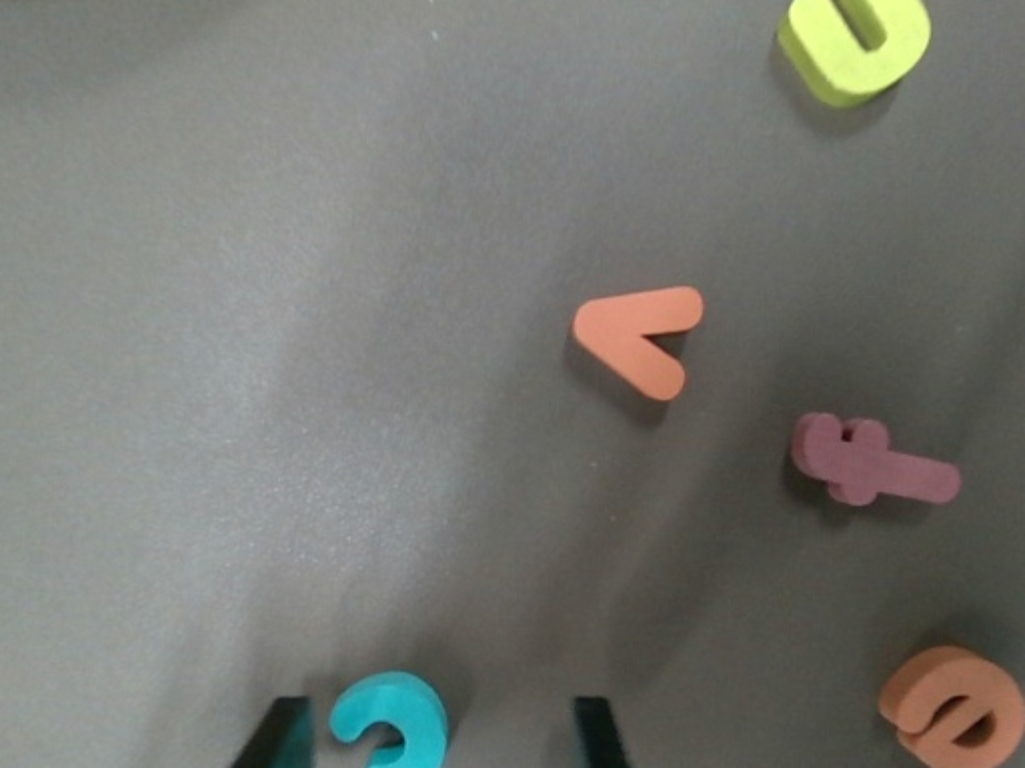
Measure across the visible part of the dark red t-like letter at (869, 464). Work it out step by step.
Real span ≈ 3.4 cm
Edge pixels: (791, 452), (959, 478)
Span in pixels = √((959 − 791)² + (478 − 452)²) = 170 px
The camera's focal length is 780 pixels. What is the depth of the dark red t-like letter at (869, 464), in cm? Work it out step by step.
Depth = focal length × real span ÷ span in pixels = 780 × 3.4 ÷ 170 = 15.6 cm
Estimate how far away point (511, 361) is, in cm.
16.2
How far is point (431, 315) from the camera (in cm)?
16.1
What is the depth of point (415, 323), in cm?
16.1
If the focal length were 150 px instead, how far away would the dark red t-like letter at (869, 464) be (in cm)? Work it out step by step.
Depth = focal length × real span ÷ span in pixels = 150 × 3.4 ÷ 170 = 3.0 cm
